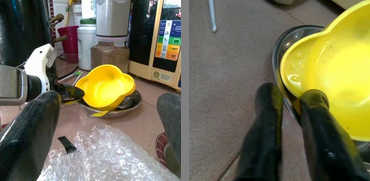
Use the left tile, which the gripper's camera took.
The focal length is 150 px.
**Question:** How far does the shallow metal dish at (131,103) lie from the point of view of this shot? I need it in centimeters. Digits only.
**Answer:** 33.9

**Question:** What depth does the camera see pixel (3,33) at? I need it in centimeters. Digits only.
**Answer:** 38.2

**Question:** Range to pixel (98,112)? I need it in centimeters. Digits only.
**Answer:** 31.8

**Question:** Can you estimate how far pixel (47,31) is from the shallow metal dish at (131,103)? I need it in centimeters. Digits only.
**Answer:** 30.0

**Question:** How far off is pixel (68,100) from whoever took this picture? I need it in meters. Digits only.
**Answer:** 0.314

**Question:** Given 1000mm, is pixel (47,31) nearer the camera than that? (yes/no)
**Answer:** yes

